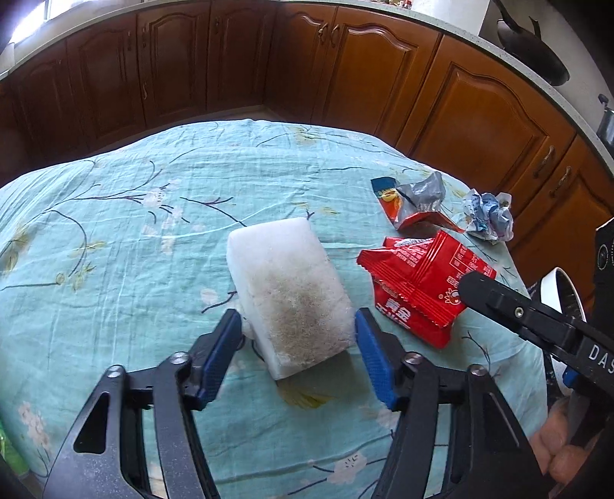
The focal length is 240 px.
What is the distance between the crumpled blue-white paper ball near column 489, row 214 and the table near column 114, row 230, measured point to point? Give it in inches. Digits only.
13.7
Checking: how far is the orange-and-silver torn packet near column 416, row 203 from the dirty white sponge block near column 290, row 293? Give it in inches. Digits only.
5.0
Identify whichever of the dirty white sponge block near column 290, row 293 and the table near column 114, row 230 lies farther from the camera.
table
